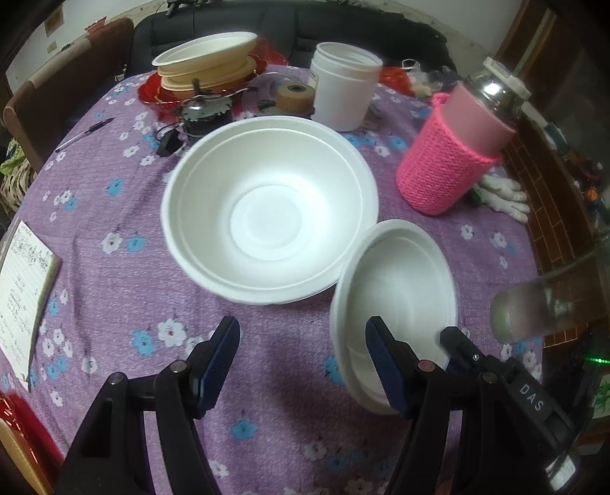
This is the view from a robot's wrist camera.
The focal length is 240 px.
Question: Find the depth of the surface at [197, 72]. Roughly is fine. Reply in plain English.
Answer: Close to 19 cm.

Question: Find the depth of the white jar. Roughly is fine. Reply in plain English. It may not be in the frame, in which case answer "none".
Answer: Close to 21 cm.

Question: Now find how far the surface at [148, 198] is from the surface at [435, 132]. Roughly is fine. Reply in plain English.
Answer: Just about 28 cm.

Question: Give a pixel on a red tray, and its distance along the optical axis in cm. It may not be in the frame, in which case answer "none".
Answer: [148, 93], 23 cm

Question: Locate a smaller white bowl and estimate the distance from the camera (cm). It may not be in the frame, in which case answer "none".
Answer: [400, 274], 18 cm

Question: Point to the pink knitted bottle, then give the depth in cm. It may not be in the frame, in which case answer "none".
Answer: [449, 160], 16 cm

